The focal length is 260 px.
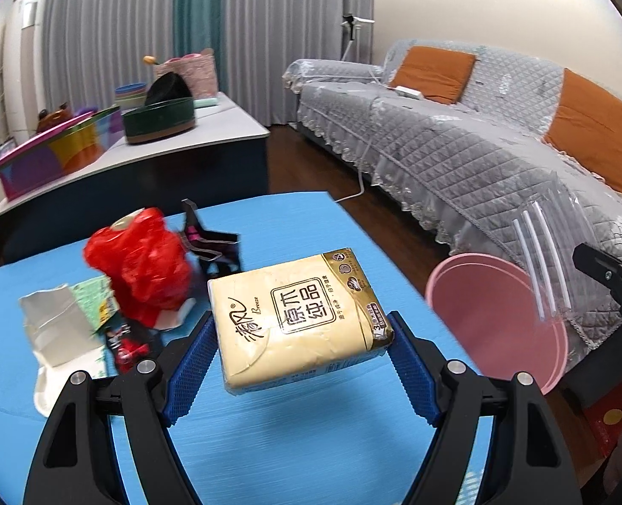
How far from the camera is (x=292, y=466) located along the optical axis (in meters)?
0.131

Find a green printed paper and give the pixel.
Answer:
(94, 296)

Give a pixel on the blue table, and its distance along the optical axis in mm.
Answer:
[285, 449], 141 mm

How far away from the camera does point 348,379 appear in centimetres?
18.7

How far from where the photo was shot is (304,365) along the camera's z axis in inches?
3.65

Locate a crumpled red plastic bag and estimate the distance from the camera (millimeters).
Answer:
(141,266), 168 millimeters

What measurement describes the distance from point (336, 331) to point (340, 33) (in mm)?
2570

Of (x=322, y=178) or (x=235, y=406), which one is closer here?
(x=235, y=406)

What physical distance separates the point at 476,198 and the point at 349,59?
199.9 cm

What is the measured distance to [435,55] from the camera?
1.064 meters

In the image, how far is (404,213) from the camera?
1.006m

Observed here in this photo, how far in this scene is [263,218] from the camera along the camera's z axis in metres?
0.353

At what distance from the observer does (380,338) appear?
100mm

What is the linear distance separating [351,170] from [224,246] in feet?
4.014

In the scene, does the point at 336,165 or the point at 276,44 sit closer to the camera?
the point at 336,165

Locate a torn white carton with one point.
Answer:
[52,321]

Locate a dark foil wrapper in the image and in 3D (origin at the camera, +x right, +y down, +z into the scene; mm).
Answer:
(209,245), at (-86, -5, 210)

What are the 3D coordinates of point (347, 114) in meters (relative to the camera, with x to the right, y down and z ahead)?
(0.168, -0.615, 1.049)

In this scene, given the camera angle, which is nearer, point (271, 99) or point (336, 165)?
point (336, 165)

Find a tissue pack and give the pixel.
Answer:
(298,313)

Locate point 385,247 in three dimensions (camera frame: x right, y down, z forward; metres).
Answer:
(0.244, -0.017, 0.837)

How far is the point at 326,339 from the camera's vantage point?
98 millimetres

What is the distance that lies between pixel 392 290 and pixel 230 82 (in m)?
2.128
